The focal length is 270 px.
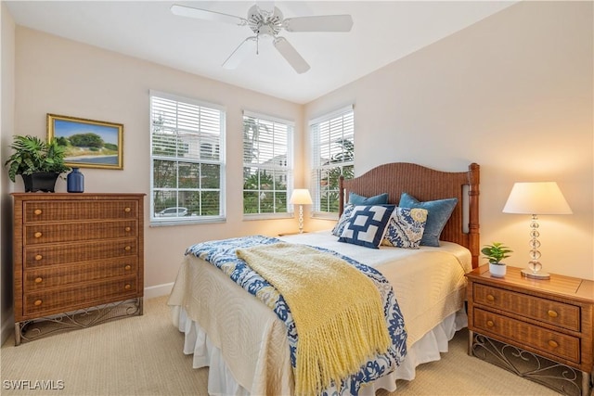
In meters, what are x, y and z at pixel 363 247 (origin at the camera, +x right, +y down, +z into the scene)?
(0.56, 0.42, 2.25)

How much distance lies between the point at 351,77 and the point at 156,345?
11.6ft

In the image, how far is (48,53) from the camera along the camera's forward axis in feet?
8.30

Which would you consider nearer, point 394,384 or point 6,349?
point 394,384

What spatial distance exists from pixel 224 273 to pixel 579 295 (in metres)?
2.09

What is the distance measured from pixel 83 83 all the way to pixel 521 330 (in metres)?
4.24

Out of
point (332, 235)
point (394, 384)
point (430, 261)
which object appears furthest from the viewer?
point (332, 235)

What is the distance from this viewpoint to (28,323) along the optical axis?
236cm

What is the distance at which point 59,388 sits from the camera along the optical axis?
5.32 ft

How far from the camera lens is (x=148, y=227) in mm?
3045

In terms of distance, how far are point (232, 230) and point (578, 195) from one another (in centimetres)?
343

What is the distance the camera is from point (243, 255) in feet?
5.44

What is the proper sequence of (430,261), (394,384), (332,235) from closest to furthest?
(394,384) → (430,261) → (332,235)

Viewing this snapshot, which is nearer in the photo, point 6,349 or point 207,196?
point 6,349

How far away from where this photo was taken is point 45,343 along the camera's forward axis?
209cm

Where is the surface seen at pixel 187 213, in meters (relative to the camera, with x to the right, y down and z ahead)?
(-1.37, 0.20, 3.35)

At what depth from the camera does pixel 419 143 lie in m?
2.84

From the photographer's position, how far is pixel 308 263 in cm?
153

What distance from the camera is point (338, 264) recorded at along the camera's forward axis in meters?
1.51

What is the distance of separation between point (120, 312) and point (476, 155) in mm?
3741

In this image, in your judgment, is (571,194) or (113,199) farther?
(113,199)

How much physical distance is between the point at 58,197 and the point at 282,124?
2919 mm

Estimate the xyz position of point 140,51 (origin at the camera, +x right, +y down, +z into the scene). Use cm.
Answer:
(-166, -156, 283)
